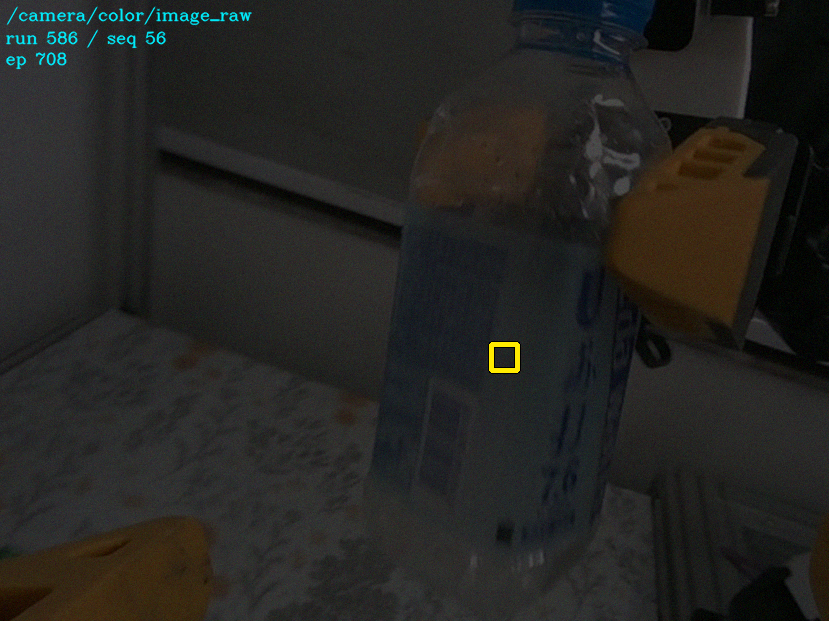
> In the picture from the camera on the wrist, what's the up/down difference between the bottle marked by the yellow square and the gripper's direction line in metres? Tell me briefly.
Estimate: 0.001m up.
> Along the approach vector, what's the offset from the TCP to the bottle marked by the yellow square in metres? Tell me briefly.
Estimated 0.053m.
